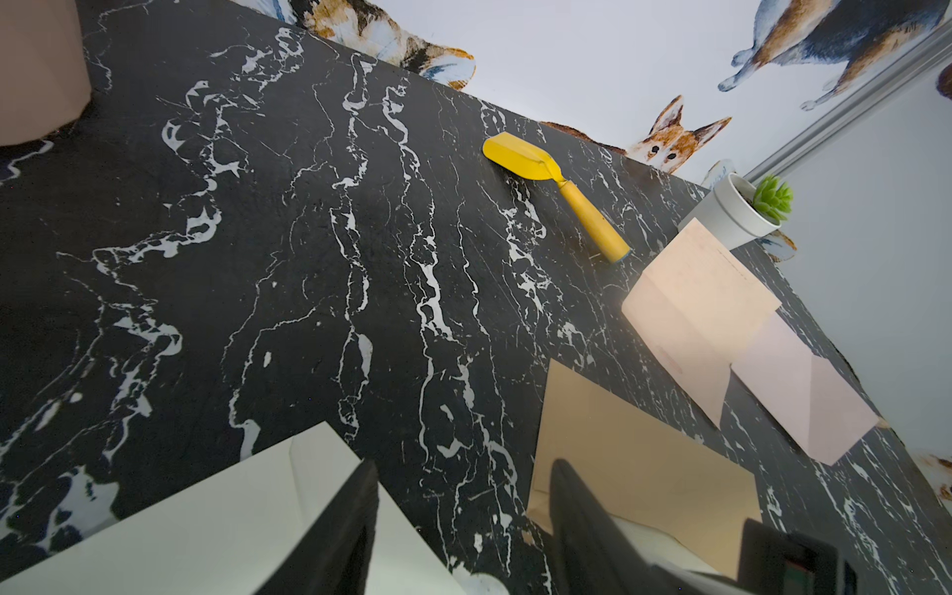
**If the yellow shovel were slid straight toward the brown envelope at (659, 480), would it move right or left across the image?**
right

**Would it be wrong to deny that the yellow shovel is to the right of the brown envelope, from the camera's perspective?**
no

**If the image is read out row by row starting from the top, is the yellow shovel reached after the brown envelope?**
no

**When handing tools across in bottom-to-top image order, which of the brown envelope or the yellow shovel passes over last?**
the yellow shovel

